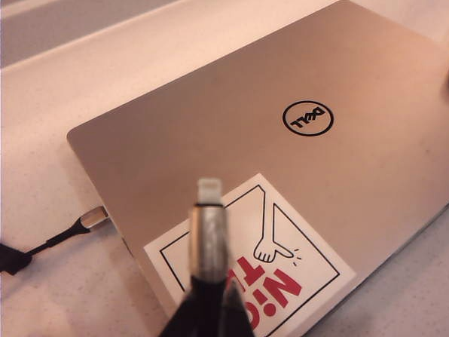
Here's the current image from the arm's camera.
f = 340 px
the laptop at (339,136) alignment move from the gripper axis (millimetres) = right 77, down 32
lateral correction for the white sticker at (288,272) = right
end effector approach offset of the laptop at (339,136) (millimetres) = 168
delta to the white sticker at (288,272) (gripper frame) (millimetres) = right 32, down 73, forward 75
